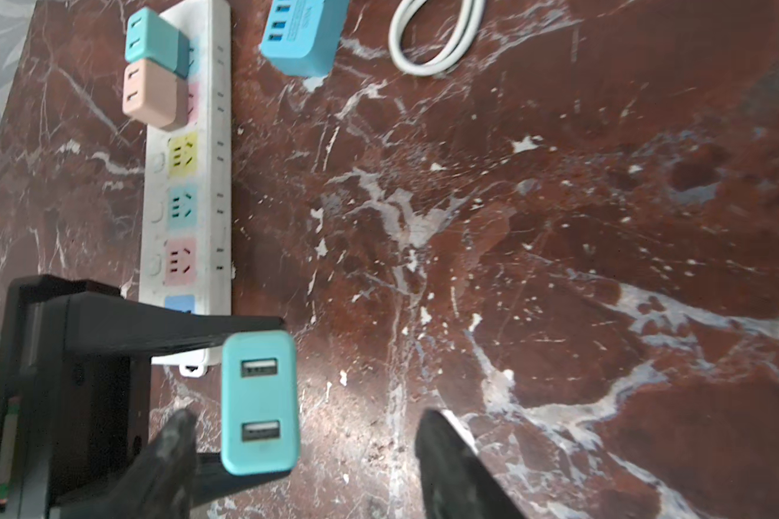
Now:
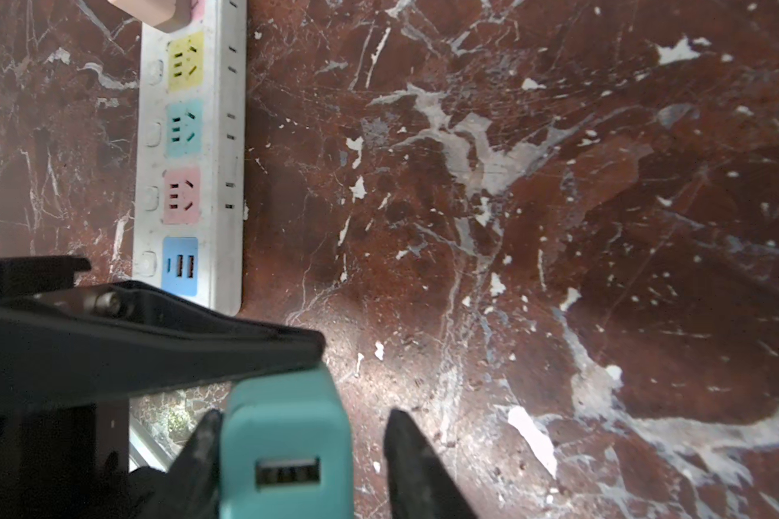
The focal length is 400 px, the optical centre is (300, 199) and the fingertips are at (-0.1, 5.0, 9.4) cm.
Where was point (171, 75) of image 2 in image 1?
[171, 165]
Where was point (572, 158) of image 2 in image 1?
[467, 218]
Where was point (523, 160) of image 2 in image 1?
[435, 221]
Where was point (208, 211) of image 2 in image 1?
[203, 272]
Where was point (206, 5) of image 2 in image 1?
[199, 111]
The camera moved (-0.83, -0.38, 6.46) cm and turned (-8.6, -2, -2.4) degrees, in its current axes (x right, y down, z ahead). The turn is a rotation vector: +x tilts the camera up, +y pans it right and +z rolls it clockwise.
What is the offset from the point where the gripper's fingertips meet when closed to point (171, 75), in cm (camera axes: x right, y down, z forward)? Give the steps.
Match in image 1: (171, 165)
Lens distortion: small, but non-square pixels can throw off triangulation
Depth by eye ≈ 27.5 cm
Right of the camera ≈ -8.9 cm
Down from the camera ≈ -7.9 cm
Offset = (right, down, depth) - fingertips = (-8.9, -7.9, 27.5) - (-0.1, 5.0, 9.4) = (-8.8, -12.9, 18.1) cm
Would the fingertips close on that exact spot? no
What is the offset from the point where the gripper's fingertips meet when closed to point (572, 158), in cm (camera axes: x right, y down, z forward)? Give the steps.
Match in image 1: (467, 218)
Lens distortion: small
Without the rotation = (467, 218) rotated by (8.6, 2, 2.4) degrees = (484, 165)
Disparity in x = 484 - 572 = -88 px
Pixels from centre = 484 - 300 = 184 px
Depth = (focal length × move right - pixels from centre × move ahead) / disparity = (400 × (-0.83) - 184 × 6.46) / (-88) = (-332 - 1188.64) / (-88) = -1520.64 / (-88) = 17.3 cm
Right of the camera = (x - centre x) × depth / focal length = (572 - 300) × 17.3 / 400 = 11.8 cm
Down from the camera = (y - centre y) × depth / focal length = (158 - 199) × 17.3 / 400 = -1.8 cm
Offset = (right, down, depth) - fingertips = (11.8, -1.8, 17.3) - (-0.1, 5.0, 9.4) = (11.9, -6.8, 7.9) cm
Would the fingertips close on that exact spot? no
